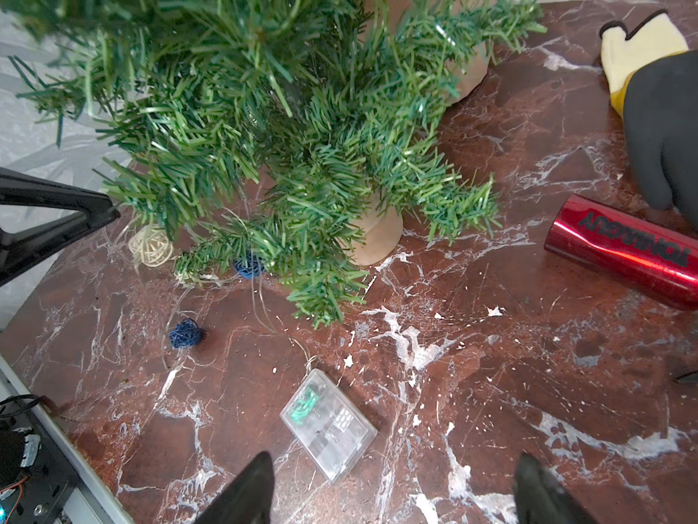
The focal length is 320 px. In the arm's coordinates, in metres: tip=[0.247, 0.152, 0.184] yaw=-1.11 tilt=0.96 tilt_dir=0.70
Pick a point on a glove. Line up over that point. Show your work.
Glove: at (694, 100)
Spot straight below the gripper: (463, 458)
Error right in the image ≈ 0.218 m
Error up in the image ≈ 0.252 m
Image right, in the arm's axes = (cos(yaw), sin(yaw)) = (cos(-1.11), sin(-1.11)) = (0.445, -0.896)
Image up, in the arm's axes = (-sin(yaw), cos(yaw)) = (0.896, 0.445)
Move = error right · image right + error up · image up = 0.218 · (0.445, -0.896) + 0.252 · (0.896, 0.445) = (0.323, -0.083) m
Goal = tip + move = (0.247, 0.152) + (0.323, -0.083) = (0.570, 0.069) m
Distance to move = √(0.323² + (-0.083)²) = 0.333 m
Lined up before the move (within 0.02 m)? 0.333 ≥ 0.02, so no
